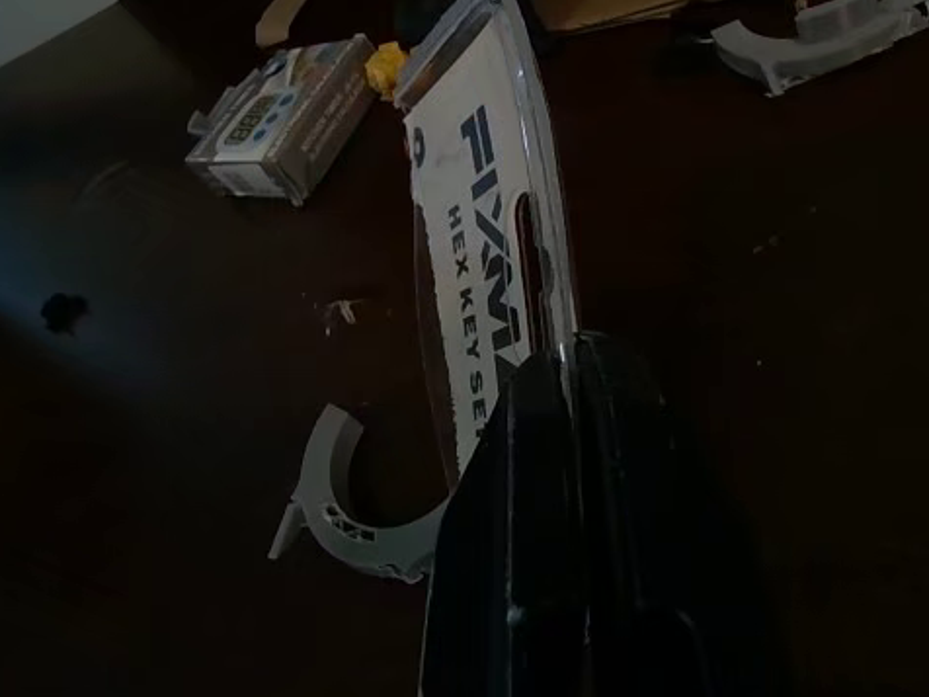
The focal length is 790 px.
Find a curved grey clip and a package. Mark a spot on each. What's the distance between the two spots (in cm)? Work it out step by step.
Curved grey clip: at (848, 28), depth ~ 22.3 cm
Package: at (276, 129), depth ~ 32.5 cm
Offset across the image ~ 19.3 cm
Depth offset = 32.5 - 22.3 = 10.2 cm
Total distance = sqrt(offset across the image**2 + depth offset**2) = sqrt(19.3**2 + 10.2**2) = 21.8 cm
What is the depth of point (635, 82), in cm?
26.3
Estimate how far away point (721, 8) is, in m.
0.270
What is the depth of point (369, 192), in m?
0.302
